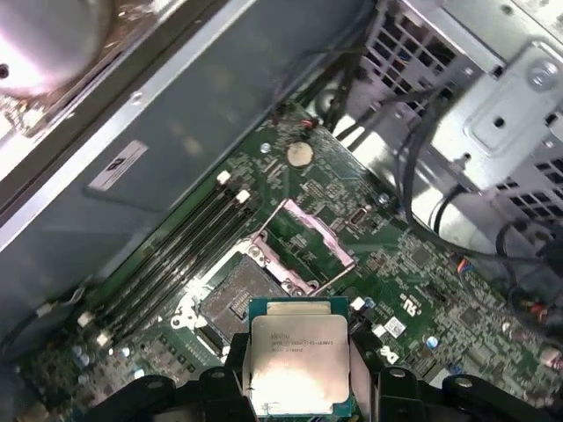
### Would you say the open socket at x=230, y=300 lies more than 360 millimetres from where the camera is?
Nope.

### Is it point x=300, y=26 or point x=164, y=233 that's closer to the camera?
Point x=300, y=26.

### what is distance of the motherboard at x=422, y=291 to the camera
Roughly 268 millimetres.

